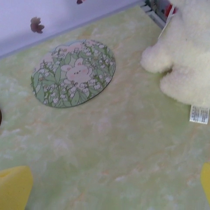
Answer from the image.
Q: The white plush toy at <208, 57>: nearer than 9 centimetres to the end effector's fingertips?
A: no
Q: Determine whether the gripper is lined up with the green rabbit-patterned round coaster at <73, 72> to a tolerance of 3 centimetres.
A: no
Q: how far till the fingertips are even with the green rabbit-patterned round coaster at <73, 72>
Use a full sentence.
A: To be level with the green rabbit-patterned round coaster at <73, 72>, the gripper must still advance 27.9 centimetres.
